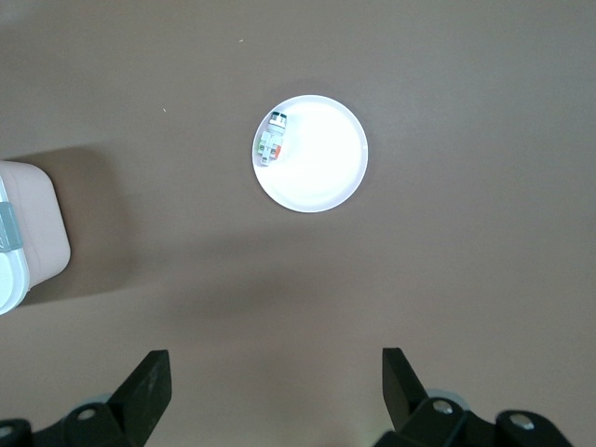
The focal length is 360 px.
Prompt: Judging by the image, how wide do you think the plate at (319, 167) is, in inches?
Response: 7.2in wide.

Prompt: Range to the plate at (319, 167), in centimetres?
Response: Roughly 59.3cm.

